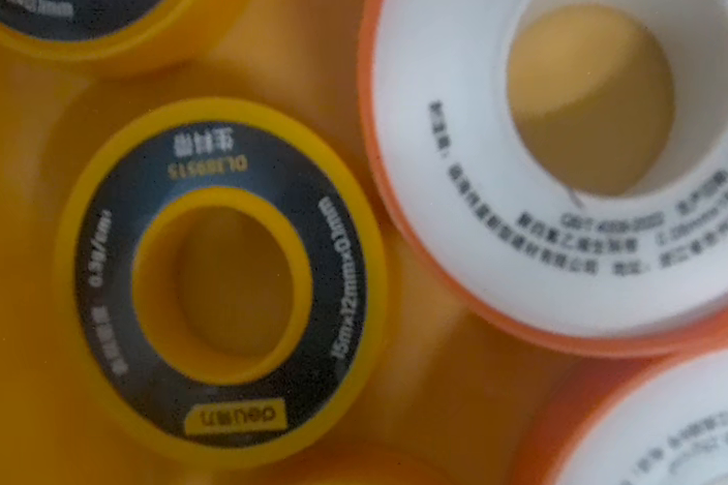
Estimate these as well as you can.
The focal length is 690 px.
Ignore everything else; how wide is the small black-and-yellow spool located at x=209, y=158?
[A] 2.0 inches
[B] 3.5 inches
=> A
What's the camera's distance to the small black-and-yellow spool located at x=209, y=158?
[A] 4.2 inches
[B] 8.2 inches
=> A
